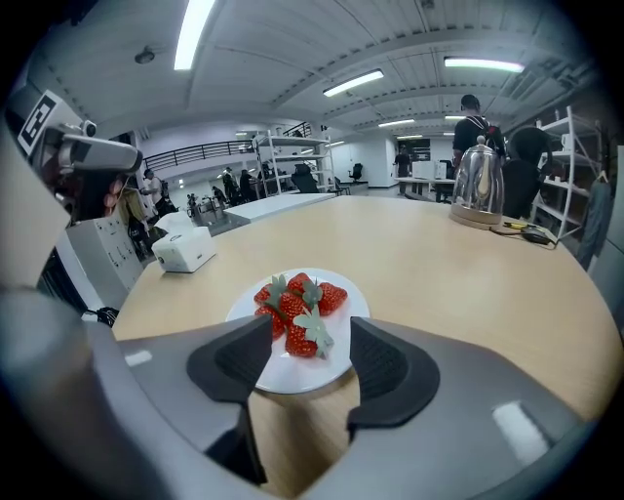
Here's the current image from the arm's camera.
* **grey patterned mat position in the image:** Grey patterned mat not found
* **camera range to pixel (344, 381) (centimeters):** 9
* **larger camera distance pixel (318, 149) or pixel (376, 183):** pixel (376, 183)
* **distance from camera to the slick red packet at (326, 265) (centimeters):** Can't see any slick red packet
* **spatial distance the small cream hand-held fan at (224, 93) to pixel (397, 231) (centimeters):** Small cream hand-held fan not found
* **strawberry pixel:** (300, 338)
